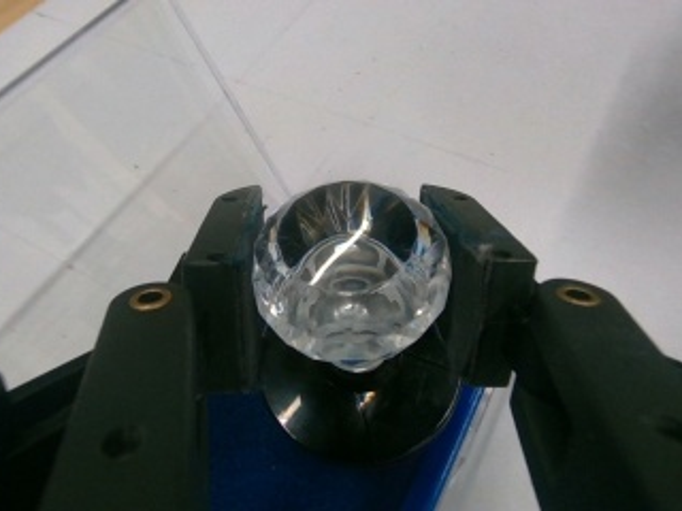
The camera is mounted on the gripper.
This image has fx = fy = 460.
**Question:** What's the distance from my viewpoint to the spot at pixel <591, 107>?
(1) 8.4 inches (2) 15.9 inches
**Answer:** 1

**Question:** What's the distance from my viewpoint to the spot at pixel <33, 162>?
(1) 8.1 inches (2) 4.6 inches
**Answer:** 1

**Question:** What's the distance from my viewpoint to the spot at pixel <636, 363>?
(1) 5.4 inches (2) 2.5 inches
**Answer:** 2

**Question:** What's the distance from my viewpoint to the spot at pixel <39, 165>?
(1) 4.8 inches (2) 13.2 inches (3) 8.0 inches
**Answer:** 3

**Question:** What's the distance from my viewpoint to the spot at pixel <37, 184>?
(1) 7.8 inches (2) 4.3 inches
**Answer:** 1

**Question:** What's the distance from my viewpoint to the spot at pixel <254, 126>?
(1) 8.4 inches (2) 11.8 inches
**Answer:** 1

